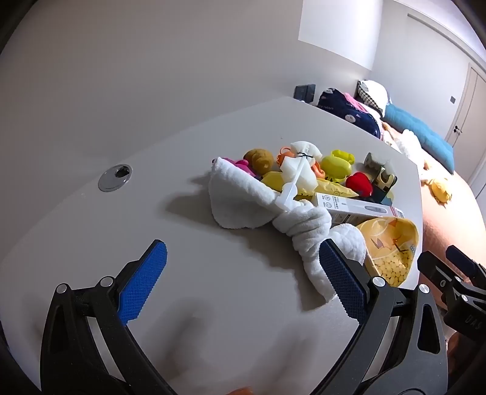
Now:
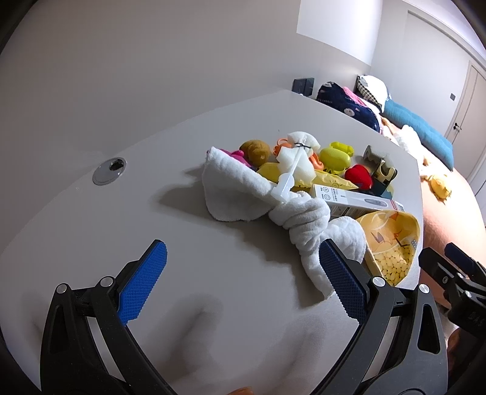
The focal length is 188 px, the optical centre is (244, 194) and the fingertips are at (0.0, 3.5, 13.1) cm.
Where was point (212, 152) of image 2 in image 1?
[218, 162]
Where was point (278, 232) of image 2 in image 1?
[282, 239]
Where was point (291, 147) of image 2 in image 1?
[294, 156]
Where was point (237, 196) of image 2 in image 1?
[242, 204]
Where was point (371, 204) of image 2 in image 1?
[371, 211]
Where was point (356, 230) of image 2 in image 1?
[357, 237]
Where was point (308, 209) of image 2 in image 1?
[311, 218]
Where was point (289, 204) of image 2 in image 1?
[292, 212]
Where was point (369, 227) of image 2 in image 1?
[369, 234]
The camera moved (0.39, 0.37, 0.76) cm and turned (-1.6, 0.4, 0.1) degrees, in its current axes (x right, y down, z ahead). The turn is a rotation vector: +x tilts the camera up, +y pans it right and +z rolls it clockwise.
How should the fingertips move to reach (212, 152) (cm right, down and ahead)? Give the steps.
Match in image 1: (218, 162)
Lens distortion: small
Corrected for the turn = (218, 162) rotated by (1.6, -0.4, -0.1) degrees = (216, 157)
Parallax in y = 157 − 152 = 5 px, too small to triangulate
Estimated depth ≈ 18.0 cm
Right of the camera ≈ -3.2 cm
Down from the camera ≈ -4.2 cm
From the fingertips = (right, down, depth) − fingertips = (-3.2, -4.2, 18.0) − (0.0, 3.5, 13.1) = (-3.2, -7.7, 4.9) cm
Between the fingers? no
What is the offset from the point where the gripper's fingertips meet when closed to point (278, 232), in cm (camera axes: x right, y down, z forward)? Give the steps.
Match in image 1: (282, 239)
Lens distortion: small
Corrected for the turn = (282, 239) rotated by (1.6, -0.4, -0.1) degrees = (280, 233)
Parallax in x = 280 − 278 = 2 px, too small to triangulate
Estimated depth ≈ 20.0 cm
Right of the camera ≈ 3.7 cm
Down from the camera ≈ 4.2 cm
From the fingertips = (right, down, depth) − fingertips = (3.7, 4.2, 20.0) − (0.0, 3.5, 13.1) = (3.7, 0.7, 6.9) cm
Between the fingers? no
